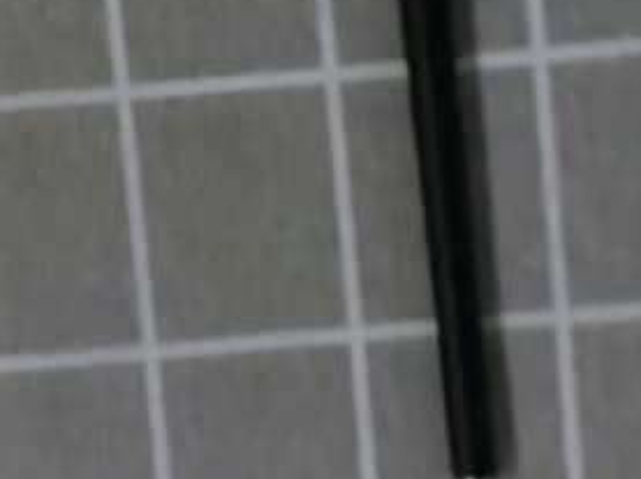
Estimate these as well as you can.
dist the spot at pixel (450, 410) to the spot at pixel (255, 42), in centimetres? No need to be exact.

~10 centimetres

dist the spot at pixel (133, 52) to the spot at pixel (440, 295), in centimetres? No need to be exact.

~9 centimetres

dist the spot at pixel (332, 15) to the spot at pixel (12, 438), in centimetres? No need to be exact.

~12 centimetres

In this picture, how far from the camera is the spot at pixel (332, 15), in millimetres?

Roughly 321 millimetres.

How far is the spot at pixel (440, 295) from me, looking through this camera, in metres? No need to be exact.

It's 0.33 metres away.

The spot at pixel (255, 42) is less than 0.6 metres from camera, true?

yes

